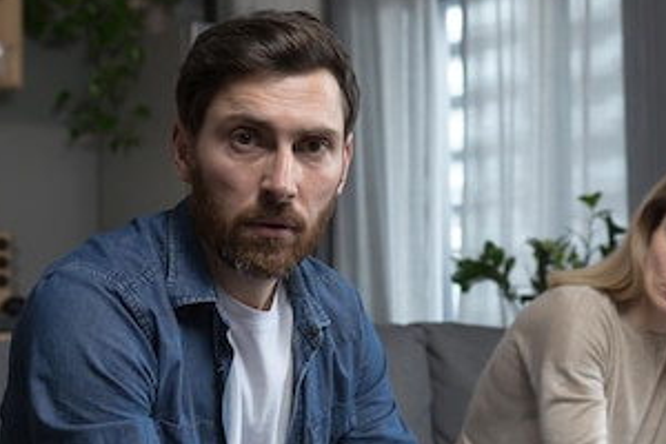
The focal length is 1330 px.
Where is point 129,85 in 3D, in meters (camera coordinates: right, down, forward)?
(-0.82, -0.55, 5.56)

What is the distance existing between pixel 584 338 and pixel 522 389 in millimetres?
163

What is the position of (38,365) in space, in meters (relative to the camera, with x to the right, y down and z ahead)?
(-0.29, 0.14, 1.33)

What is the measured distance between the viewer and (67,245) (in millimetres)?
5545

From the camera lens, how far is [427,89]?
472 centimetres

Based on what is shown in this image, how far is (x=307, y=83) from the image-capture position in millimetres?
1509

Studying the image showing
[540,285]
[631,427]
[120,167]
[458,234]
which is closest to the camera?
[631,427]

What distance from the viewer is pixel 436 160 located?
184 inches

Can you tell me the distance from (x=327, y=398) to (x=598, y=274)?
74 centimetres

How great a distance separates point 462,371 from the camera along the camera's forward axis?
267cm

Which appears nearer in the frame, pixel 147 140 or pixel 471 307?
pixel 471 307

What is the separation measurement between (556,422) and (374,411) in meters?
0.42

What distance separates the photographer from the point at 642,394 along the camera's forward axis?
2171 millimetres

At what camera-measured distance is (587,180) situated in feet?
13.5

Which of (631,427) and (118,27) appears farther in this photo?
(118,27)

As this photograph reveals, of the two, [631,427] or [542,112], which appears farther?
[542,112]

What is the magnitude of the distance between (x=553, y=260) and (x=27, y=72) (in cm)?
261

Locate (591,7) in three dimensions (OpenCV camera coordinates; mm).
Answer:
(807, -670, 4121)

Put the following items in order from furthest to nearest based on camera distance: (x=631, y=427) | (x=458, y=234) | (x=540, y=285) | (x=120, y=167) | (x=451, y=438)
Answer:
(x=120, y=167)
(x=458, y=234)
(x=540, y=285)
(x=451, y=438)
(x=631, y=427)

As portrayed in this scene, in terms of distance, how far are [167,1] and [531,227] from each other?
2.13m

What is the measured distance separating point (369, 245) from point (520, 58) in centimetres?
99

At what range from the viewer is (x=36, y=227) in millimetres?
5473

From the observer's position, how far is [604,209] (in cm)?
403
